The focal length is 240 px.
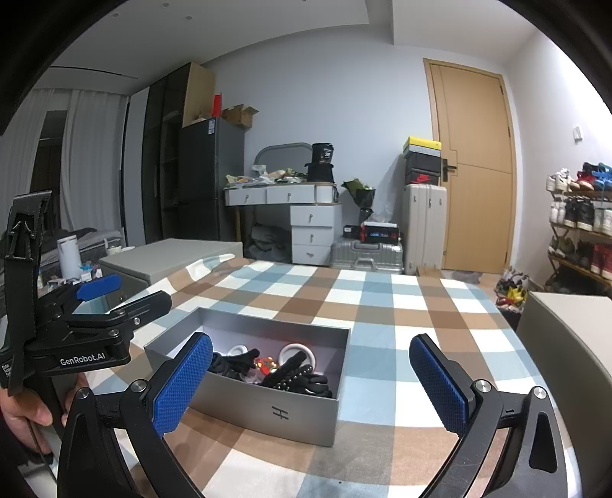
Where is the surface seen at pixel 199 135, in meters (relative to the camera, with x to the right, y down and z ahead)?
(-1.047, -1.222, 1.773)

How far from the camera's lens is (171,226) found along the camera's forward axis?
224.1 cm

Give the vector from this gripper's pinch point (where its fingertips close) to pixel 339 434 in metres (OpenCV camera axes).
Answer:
(0.022, 0.109, 0.036)

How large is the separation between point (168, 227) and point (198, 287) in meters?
2.281

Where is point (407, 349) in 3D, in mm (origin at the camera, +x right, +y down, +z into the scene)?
(127, 110, 281)

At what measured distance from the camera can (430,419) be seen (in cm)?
16.7

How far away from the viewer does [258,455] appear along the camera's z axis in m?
0.142

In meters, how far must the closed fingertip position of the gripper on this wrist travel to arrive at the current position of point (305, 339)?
0.111

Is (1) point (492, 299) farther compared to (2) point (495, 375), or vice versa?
(1) point (492, 299)

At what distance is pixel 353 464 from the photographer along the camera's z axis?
0.134 m

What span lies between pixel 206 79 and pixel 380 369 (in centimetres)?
312.9

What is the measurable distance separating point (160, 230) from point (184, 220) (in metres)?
0.545

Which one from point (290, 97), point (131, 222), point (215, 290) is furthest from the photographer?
point (131, 222)

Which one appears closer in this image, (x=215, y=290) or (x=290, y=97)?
(x=215, y=290)

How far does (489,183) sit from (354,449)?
241.2cm

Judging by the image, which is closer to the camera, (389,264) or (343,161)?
(389,264)

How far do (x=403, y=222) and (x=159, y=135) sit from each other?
2.749 m

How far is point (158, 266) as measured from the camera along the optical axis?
487 millimetres

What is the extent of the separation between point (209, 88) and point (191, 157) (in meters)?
1.068

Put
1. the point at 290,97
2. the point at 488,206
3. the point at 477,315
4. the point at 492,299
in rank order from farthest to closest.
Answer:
the point at 290,97 > the point at 488,206 > the point at 492,299 > the point at 477,315

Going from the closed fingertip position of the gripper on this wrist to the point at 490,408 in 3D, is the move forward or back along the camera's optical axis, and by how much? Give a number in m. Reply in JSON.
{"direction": "back", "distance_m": 0.080}

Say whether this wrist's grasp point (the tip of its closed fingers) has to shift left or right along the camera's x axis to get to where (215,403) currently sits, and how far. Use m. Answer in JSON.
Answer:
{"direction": "left", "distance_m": 0.083}

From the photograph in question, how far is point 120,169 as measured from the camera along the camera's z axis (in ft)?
7.096

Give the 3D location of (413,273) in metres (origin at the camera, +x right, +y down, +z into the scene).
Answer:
(0.734, 0.054, 1.606)

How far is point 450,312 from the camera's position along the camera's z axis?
1.217 feet

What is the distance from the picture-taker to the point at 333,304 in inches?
16.58

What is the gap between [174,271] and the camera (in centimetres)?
49.2
